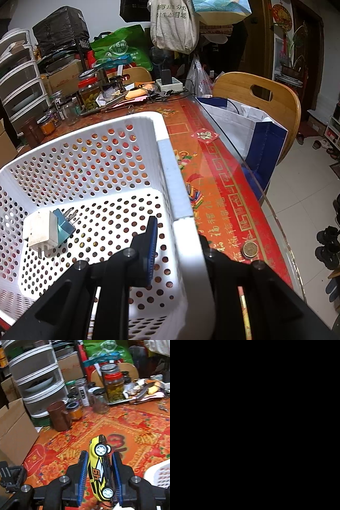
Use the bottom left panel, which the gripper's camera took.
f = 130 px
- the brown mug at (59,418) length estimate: 13.8 cm
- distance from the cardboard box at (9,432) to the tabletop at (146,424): 53.0 cm
